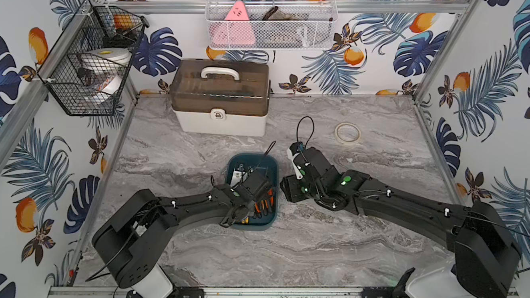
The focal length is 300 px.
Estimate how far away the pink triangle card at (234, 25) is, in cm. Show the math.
Real span ~ 11.5 cm
Edges: (234, 5), (234, 45)
Span in the image = 45 - 5 = 40 px
Depth = focal length * real span / span in the image = 300 * 11.5 / 40 = 86.2 cm
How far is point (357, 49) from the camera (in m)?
1.094
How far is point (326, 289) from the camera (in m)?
0.795
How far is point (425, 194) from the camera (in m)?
0.962
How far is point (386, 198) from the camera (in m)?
0.547
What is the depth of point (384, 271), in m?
0.816
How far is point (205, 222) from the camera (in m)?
0.586
